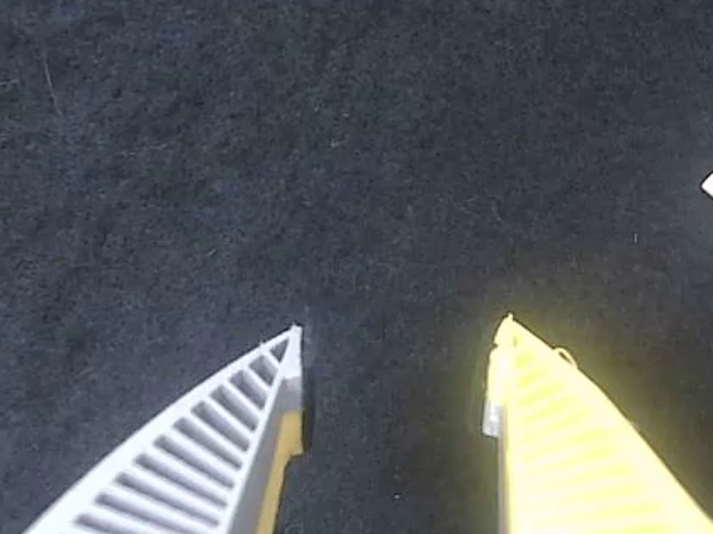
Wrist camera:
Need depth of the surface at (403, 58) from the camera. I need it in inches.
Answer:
8.3
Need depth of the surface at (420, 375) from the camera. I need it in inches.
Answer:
7.2
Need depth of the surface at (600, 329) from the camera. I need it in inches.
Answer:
7.5
